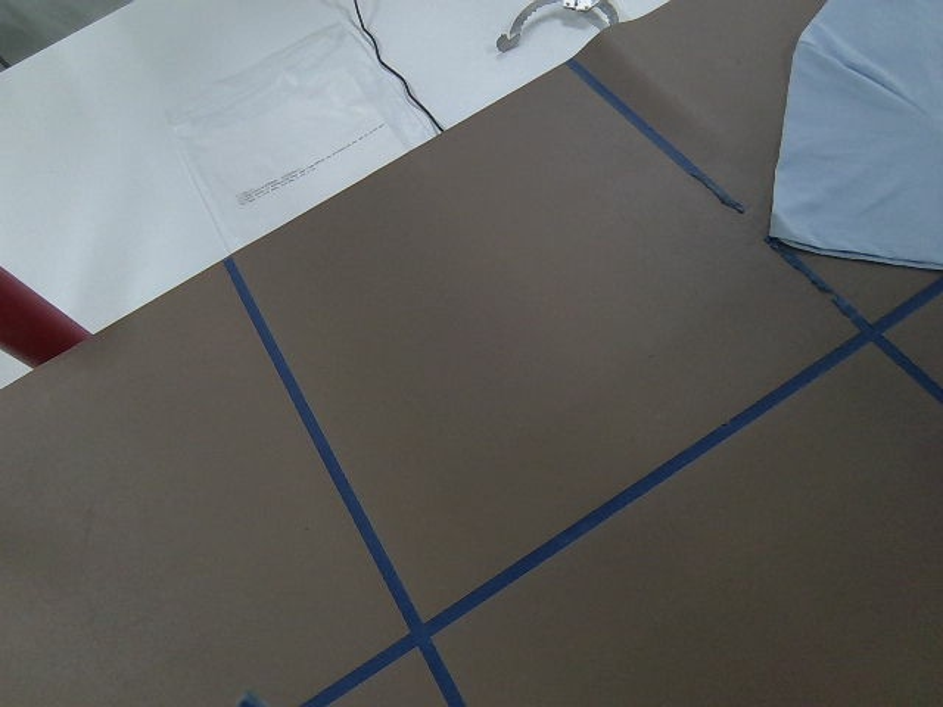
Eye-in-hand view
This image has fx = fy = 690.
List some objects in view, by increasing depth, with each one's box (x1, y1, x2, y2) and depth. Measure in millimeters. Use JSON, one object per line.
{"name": "light blue cloth", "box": [771, 0, 943, 270], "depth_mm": 586}
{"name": "red cylinder", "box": [0, 268, 90, 367], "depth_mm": 653}
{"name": "clear plastic bag", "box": [168, 22, 435, 252], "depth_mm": 881}

